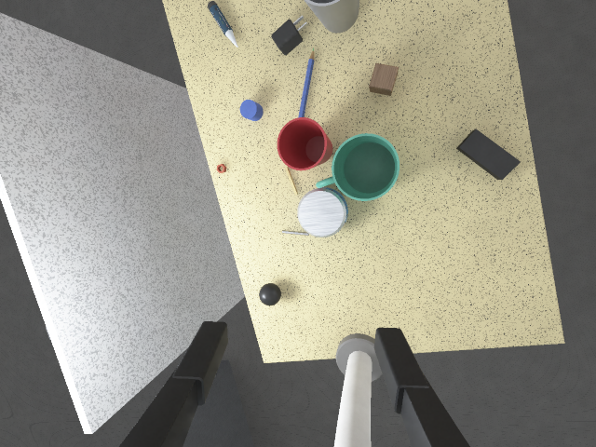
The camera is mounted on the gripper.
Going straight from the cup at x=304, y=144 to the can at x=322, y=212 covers 12.1 cm.
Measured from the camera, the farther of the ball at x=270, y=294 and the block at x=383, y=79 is the ball.
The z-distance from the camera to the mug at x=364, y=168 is 50.4 cm.
